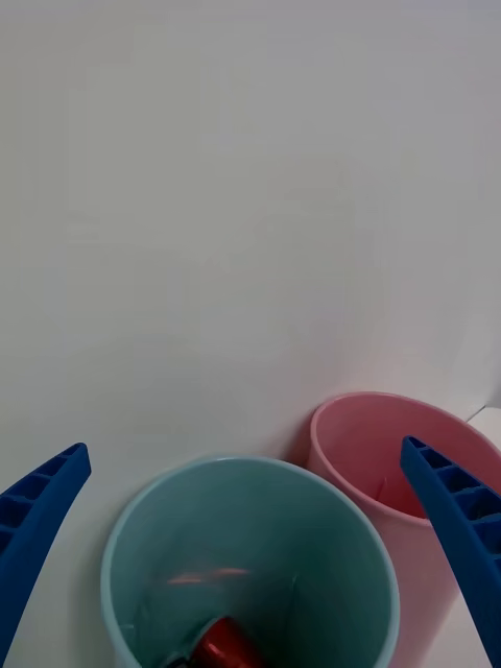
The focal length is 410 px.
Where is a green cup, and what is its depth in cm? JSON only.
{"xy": [297, 567], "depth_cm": 31.7}
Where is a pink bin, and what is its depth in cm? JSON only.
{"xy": [359, 444], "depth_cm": 43.5}
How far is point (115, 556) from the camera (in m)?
0.236
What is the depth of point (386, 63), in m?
0.279
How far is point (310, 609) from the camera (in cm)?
30.6
